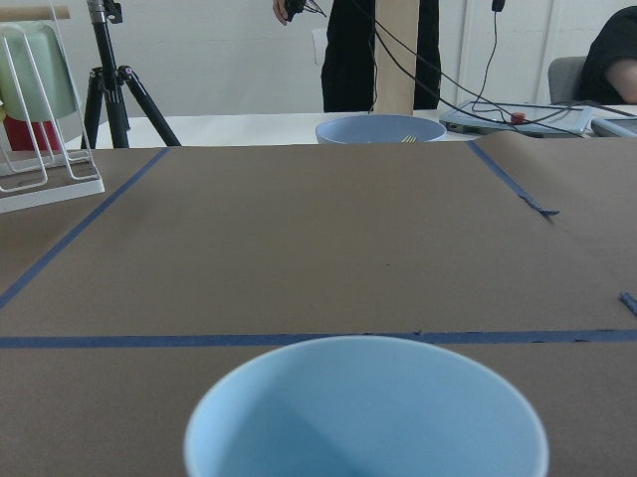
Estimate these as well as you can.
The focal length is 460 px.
The straight-line distance between the surface at 220,23 and the surface at 222,192 is 2094 millimetres.
Of the surface at 311,279 and the surface at 170,419, the camera is farther from the surface at 311,279.
The surface at 573,331 sits 265 millimetres from the camera.
The z-distance from the camera to the surface at 112,79 is 721 millimetres.
